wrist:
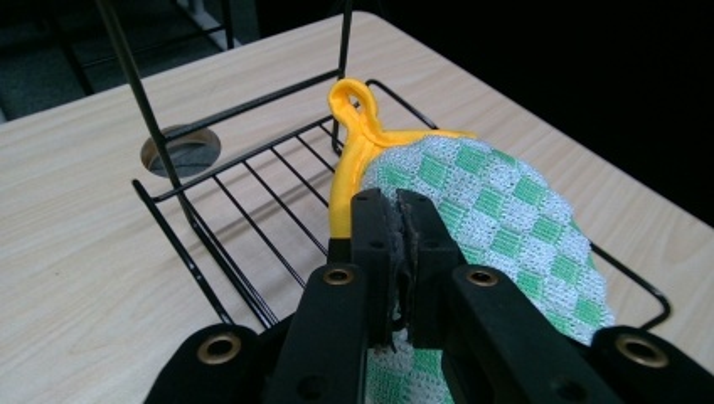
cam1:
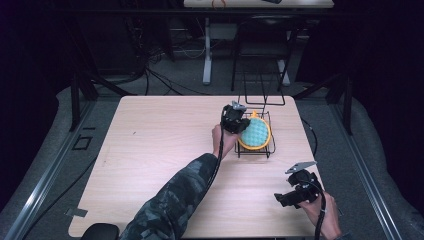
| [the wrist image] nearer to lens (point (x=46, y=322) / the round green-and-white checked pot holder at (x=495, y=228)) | round green-and-white checked pot holder at (x=495, y=228) |
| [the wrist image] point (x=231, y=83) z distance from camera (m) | 0.287 |
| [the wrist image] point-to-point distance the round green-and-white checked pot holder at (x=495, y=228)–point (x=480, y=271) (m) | 0.064 |
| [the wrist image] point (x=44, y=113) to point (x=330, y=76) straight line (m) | 0.201 |
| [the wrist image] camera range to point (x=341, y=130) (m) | 0.269 |
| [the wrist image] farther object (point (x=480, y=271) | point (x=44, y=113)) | point (x=44, y=113) |
